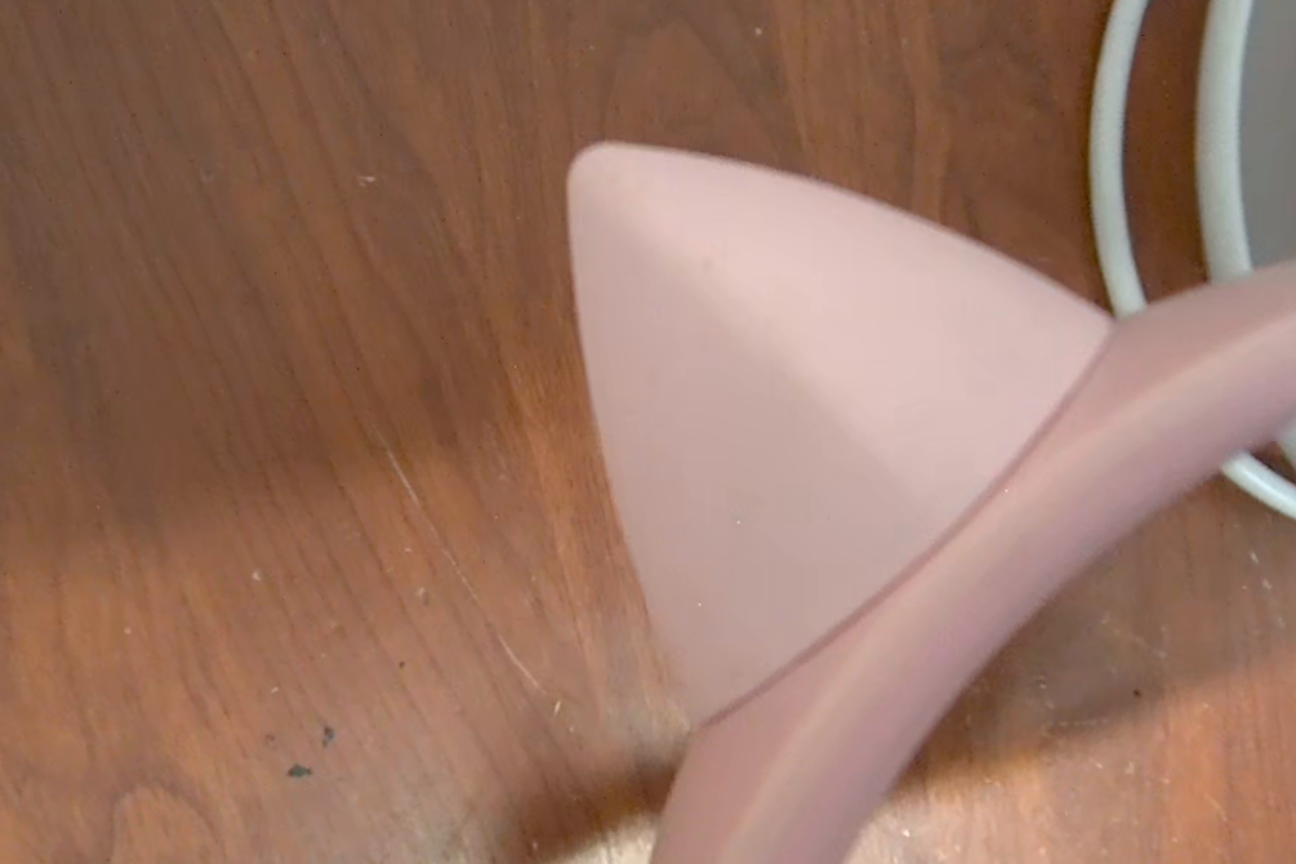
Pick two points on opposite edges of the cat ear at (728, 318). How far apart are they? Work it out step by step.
Physical size ≈ 4.5 cm
Endpoints: (585, 151), (928, 550)
Size in the image = sqrt((928 - 585)^2 + (550 - 151)^2) = 526 px
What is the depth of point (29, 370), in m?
0.147
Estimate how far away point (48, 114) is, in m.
0.143
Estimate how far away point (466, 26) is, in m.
0.155
